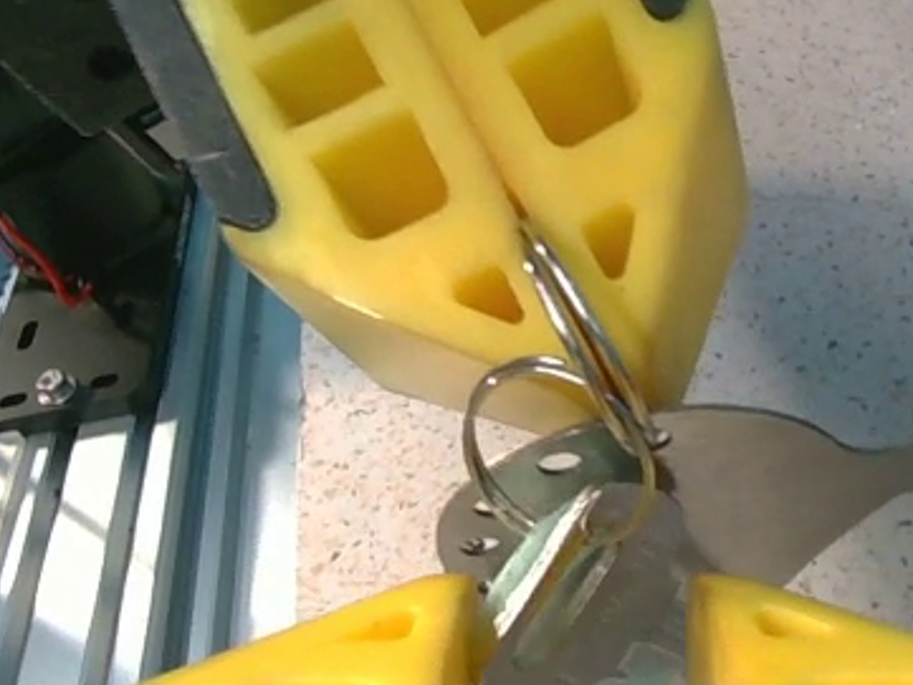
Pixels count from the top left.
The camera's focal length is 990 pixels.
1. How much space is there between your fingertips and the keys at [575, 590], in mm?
The gap is 4 mm.
